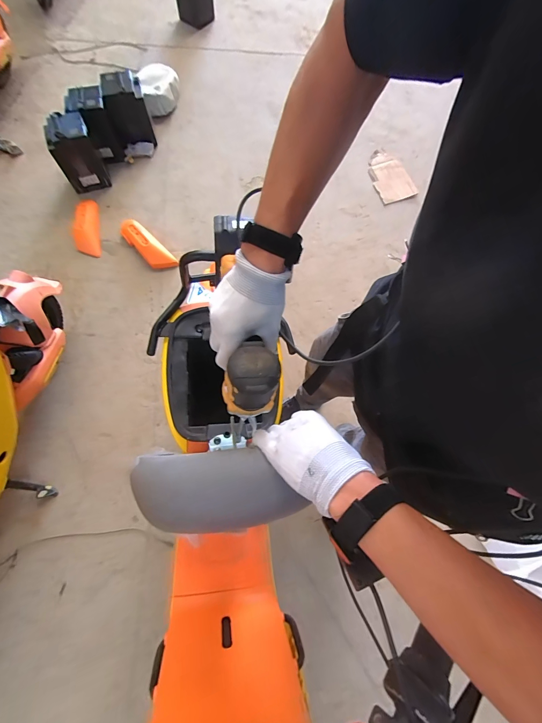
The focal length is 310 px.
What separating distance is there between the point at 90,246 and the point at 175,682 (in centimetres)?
164.8

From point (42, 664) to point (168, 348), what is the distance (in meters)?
1.19

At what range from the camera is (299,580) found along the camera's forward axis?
987mm

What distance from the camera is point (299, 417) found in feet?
1.14

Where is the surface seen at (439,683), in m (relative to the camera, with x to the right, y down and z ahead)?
(0.147, 0.282, 0.270)

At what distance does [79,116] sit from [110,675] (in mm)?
2234

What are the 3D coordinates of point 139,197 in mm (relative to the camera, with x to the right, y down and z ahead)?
(-690, -862, 1619)

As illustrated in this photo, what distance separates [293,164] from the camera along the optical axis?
0.974 ft

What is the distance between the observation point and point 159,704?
60.3 centimetres

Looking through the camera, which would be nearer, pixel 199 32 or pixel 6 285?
pixel 6 285

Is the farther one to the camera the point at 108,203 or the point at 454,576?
the point at 108,203

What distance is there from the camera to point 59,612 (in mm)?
1057

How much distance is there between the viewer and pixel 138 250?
1514 millimetres

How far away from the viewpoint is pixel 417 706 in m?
0.26

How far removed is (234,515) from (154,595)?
1082mm

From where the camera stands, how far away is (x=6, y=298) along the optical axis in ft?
3.14

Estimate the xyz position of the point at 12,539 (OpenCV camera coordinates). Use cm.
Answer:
(-93.4, 64.2, 111.1)

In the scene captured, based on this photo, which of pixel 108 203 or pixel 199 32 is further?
pixel 199 32

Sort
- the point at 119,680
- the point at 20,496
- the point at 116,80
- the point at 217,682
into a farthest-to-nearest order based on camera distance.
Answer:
the point at 116,80
the point at 20,496
the point at 119,680
the point at 217,682

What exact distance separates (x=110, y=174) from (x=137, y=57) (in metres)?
0.97

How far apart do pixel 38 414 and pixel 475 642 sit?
1507 mm

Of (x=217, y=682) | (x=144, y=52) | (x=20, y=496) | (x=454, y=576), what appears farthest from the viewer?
(x=144, y=52)

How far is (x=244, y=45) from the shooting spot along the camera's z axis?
2053mm
